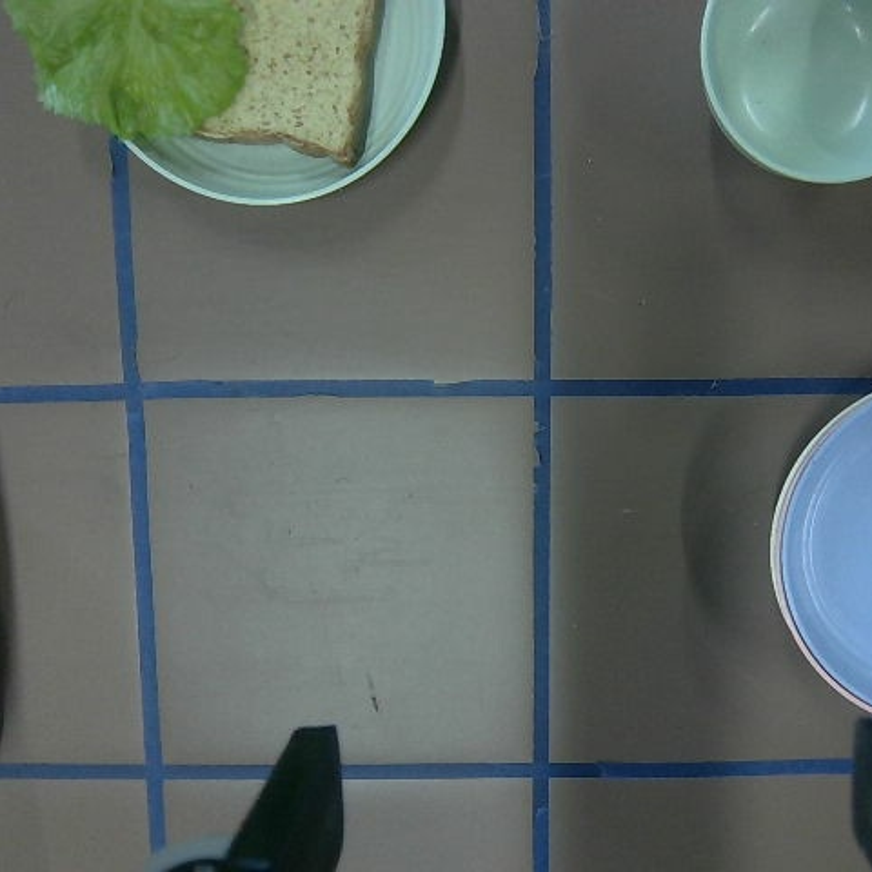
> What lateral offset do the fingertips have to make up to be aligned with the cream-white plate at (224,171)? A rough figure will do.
Left by 18 cm
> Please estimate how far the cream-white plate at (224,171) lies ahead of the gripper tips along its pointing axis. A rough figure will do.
Approximately 33 cm
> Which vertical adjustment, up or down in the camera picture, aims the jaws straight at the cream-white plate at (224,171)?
Up
